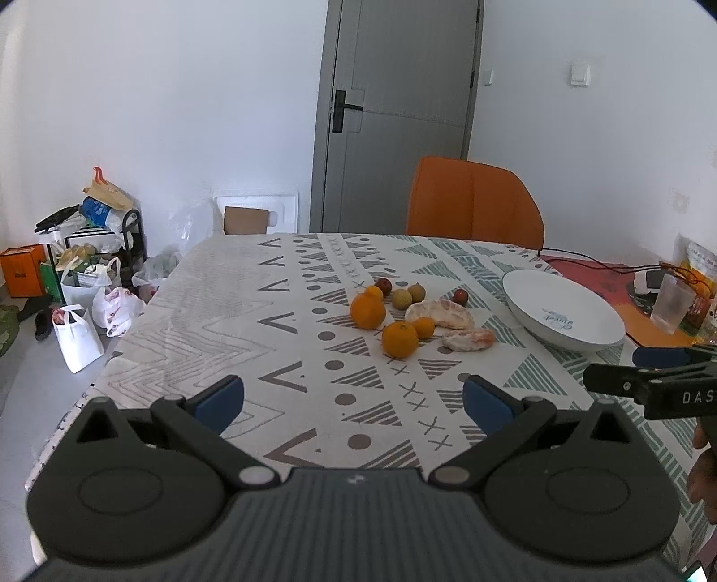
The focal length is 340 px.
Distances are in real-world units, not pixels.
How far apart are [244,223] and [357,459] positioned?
1670 mm

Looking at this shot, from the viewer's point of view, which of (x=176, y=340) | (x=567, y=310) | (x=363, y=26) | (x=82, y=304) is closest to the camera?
(x=176, y=340)

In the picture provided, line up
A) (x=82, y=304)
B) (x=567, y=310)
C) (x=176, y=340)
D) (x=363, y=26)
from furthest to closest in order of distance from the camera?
(x=363, y=26), (x=82, y=304), (x=567, y=310), (x=176, y=340)

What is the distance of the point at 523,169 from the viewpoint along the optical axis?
1.30m

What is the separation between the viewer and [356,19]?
128.1 centimetres

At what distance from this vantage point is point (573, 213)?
1031 mm

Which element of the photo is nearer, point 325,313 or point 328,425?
point 328,425

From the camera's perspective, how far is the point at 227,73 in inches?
52.09

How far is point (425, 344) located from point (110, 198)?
1801 millimetres

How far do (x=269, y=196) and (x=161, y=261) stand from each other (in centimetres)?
67.8

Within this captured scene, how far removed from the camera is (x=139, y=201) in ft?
5.03

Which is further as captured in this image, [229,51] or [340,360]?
[229,51]

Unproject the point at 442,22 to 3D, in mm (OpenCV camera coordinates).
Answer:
(479, -1546, 1335)

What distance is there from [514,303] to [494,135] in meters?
1.47

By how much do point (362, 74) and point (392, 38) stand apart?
28.3 centimetres

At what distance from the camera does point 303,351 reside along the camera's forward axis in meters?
0.33

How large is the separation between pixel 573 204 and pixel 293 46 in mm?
1498

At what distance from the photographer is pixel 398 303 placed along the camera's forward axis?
1.368ft

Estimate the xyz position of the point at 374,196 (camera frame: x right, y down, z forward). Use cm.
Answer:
(10.3, -57.1, 179.4)

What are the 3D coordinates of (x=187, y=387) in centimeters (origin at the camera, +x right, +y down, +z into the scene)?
(-15.2, 8.0, 26.6)

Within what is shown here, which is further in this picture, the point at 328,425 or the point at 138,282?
the point at 138,282

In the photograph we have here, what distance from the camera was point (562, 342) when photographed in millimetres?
344

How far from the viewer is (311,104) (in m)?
1.50
